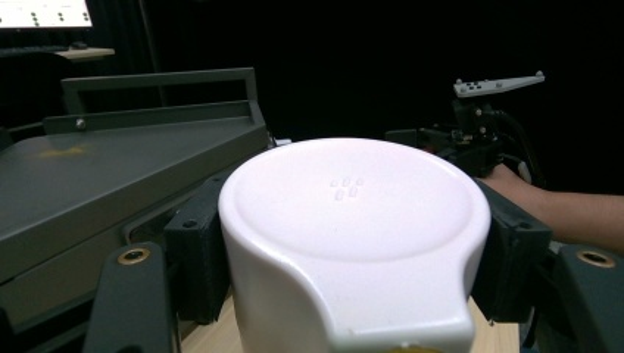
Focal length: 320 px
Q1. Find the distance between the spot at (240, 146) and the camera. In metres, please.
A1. approx. 0.286 metres

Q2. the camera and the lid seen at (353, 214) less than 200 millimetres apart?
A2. yes

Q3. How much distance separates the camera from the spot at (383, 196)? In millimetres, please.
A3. approx. 79 millimetres

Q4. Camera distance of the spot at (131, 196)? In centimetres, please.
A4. approx. 20.8 centimetres

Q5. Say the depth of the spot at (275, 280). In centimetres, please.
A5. approx. 6.1 centimetres

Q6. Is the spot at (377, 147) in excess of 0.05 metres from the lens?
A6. yes

